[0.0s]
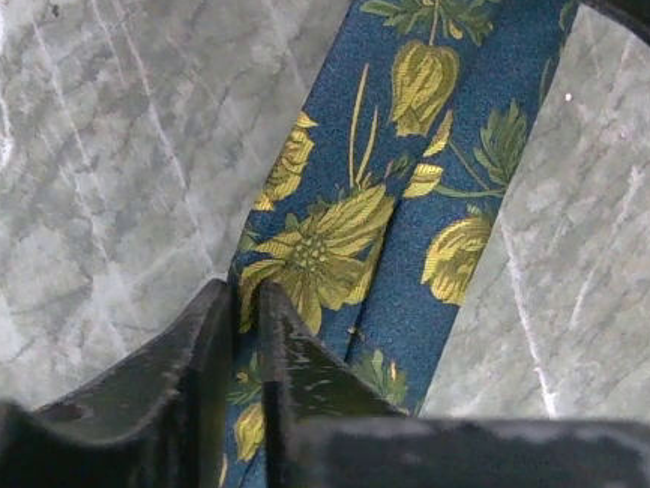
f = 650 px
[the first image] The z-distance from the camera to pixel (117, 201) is 15 cm.
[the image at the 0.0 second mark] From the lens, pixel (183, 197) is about 16 cm away.
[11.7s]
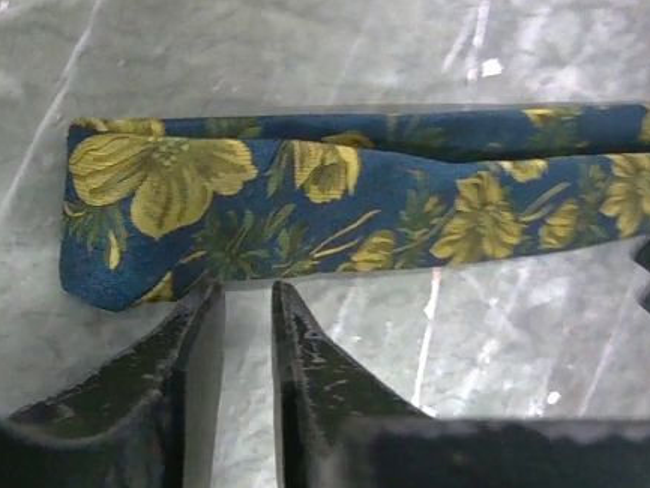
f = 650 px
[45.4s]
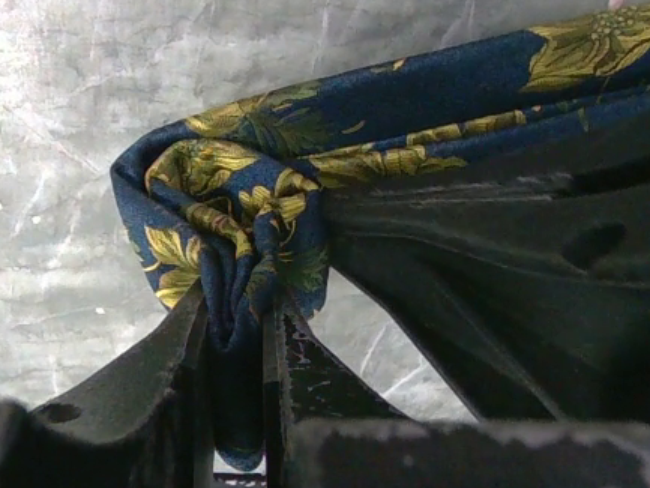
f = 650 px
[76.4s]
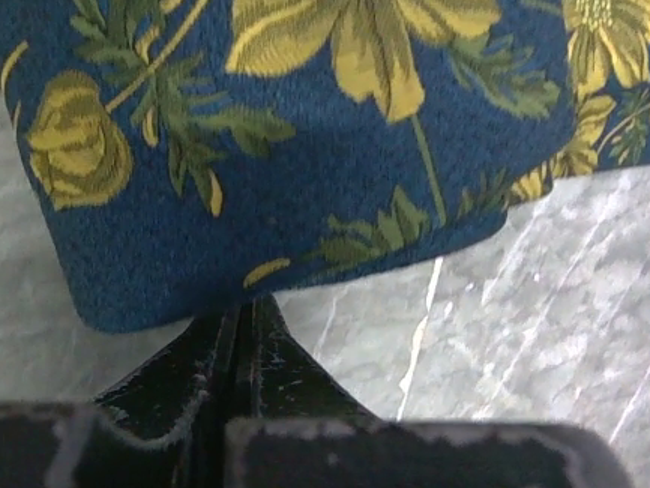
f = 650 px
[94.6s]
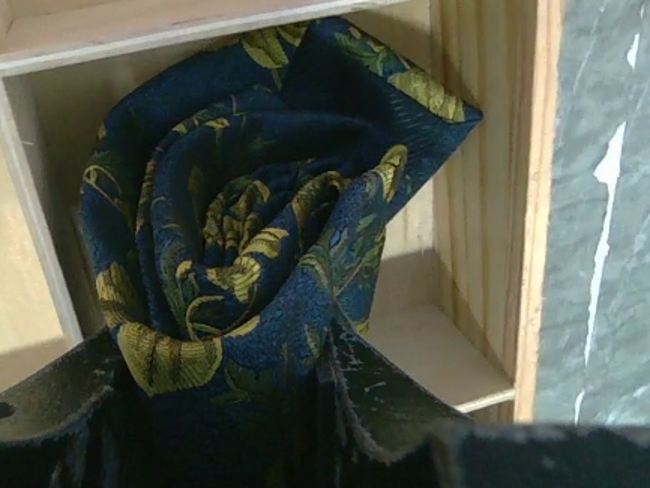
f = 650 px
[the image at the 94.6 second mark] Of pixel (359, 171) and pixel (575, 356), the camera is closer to pixel (359, 171).
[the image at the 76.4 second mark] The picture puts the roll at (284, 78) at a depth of 8 cm.
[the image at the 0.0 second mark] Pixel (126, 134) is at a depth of 15 cm.
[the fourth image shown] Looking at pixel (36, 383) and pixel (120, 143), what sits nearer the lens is pixel (120, 143).
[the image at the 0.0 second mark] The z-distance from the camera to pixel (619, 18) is 13 cm.
